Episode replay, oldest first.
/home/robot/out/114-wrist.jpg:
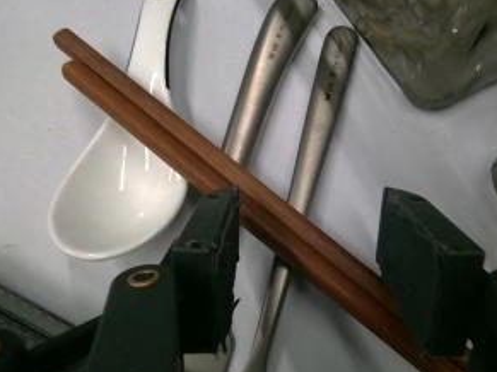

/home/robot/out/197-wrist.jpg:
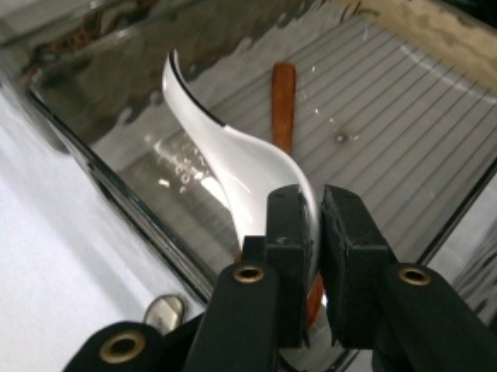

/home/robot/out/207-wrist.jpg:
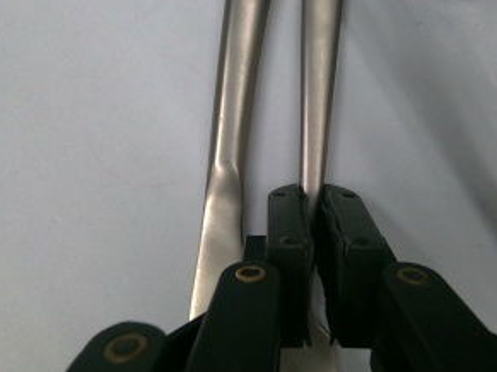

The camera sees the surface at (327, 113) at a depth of 10 cm.
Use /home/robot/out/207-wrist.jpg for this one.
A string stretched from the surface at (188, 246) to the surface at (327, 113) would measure 5 cm.
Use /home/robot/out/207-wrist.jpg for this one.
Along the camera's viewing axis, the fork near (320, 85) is 10 cm out.
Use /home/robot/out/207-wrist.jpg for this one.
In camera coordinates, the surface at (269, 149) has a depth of 11 cm.
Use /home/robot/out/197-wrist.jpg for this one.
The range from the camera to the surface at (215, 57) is 23 cm.
